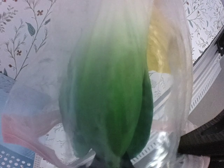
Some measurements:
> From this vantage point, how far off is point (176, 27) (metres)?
0.250 metres
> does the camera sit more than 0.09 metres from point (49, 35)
yes
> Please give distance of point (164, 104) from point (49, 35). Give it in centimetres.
29.6 centimetres
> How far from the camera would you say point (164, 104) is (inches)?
10.7 inches
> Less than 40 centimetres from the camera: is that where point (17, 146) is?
yes
